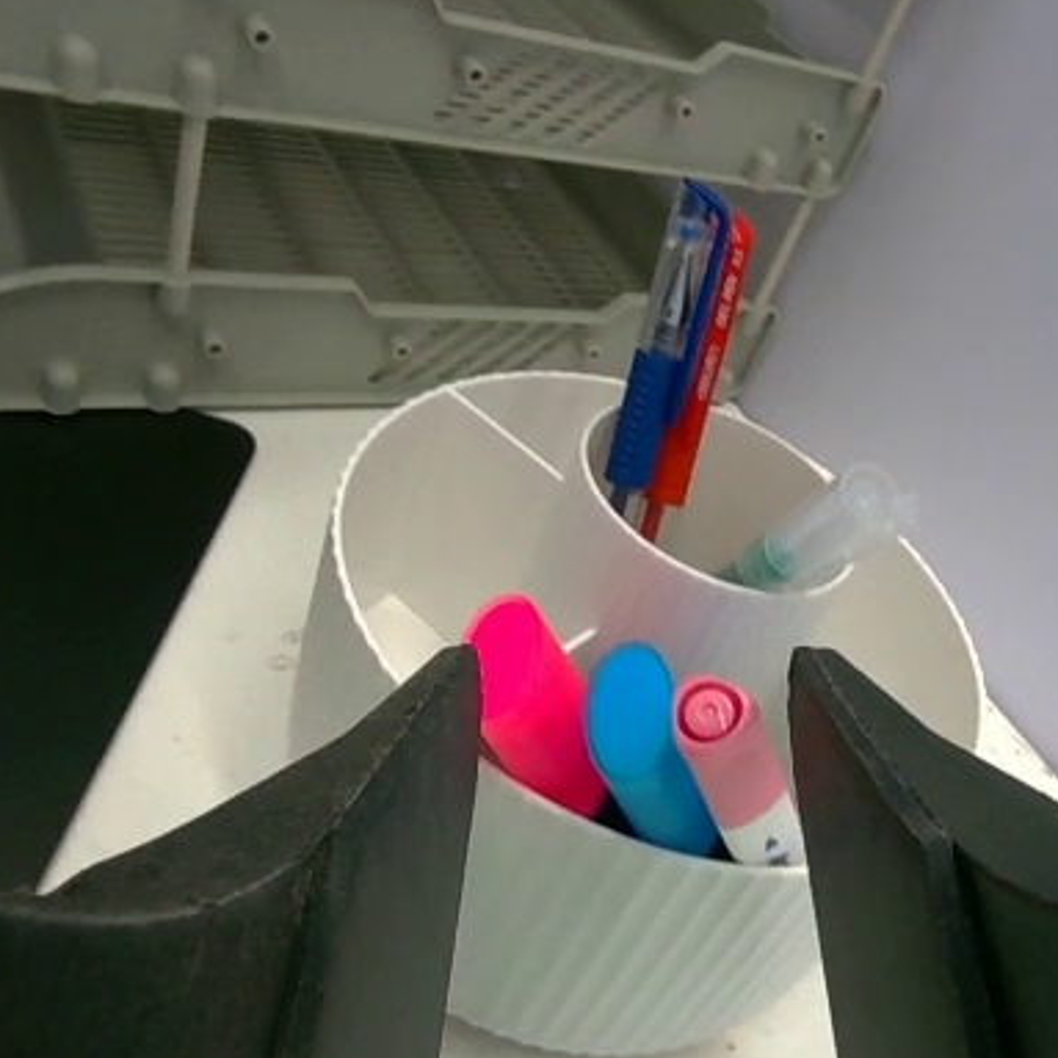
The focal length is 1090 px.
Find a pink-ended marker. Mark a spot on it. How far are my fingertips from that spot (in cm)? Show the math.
Where the fingertips would meet: at (631, 673), depth ≈ 14.9 cm
Pink-ended marker: at (531, 686), depth ≈ 17.4 cm
Forward = object depth - fingertip depth = 17.4 - 14.9 = 2.5 cm
Right of the fingertips ≈ -1.6 cm
Down from the fingertips ≈ 0.6 cm
Total distance = √(forward² + right² + down²) = √(2.5² + (-1.6)² + 0.6²) = 3.0 cm
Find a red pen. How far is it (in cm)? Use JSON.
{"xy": [683, 437], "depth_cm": 23.2}
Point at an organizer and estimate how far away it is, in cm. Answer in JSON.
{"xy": [606, 943], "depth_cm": 19.1}
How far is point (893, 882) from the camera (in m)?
0.09
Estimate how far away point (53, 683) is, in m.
0.27
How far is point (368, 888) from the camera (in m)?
0.09
